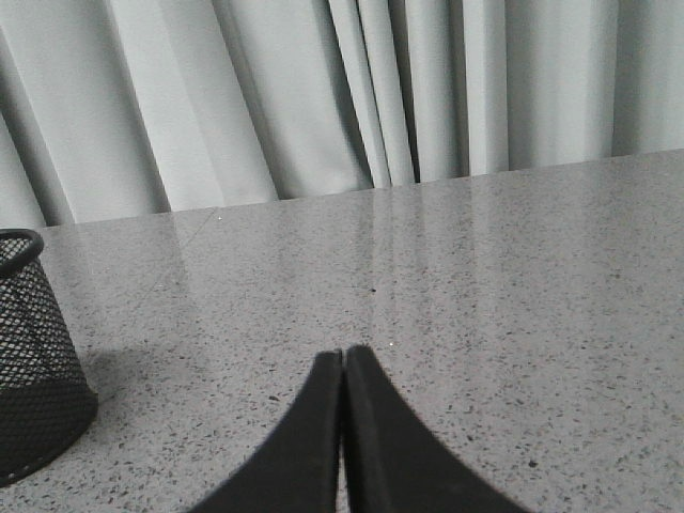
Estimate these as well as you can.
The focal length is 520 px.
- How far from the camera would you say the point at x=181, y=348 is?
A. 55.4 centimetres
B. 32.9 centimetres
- B.
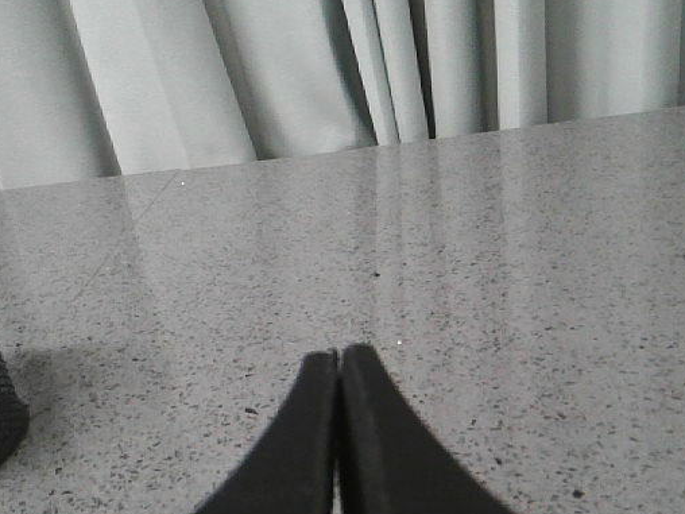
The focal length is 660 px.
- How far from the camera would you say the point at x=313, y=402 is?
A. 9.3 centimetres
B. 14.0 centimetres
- A.
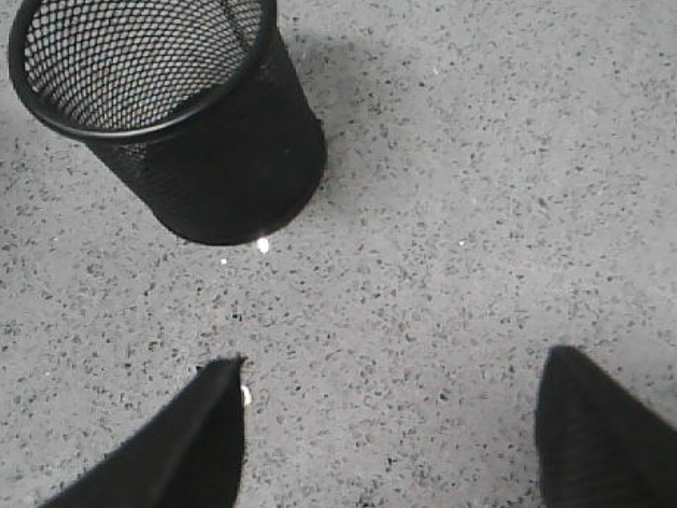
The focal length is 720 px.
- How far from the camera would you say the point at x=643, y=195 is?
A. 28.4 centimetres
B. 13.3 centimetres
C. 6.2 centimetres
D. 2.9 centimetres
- A.
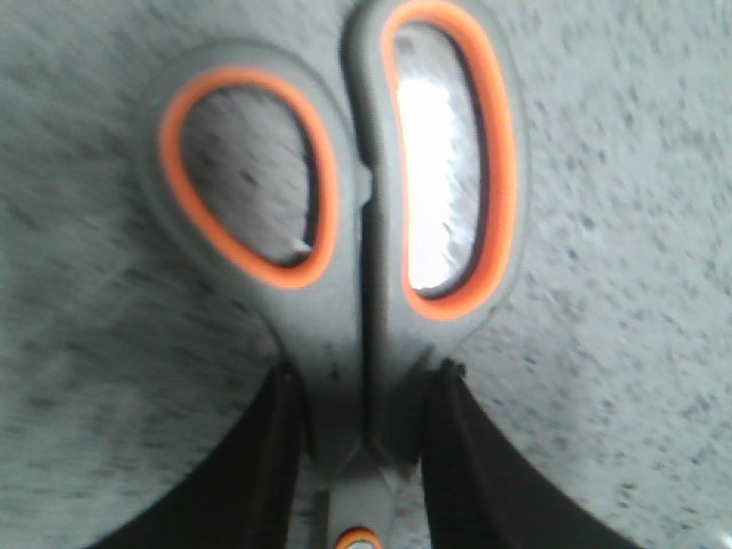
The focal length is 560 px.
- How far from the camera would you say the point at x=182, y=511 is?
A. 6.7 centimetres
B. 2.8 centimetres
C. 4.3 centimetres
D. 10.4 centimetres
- A.
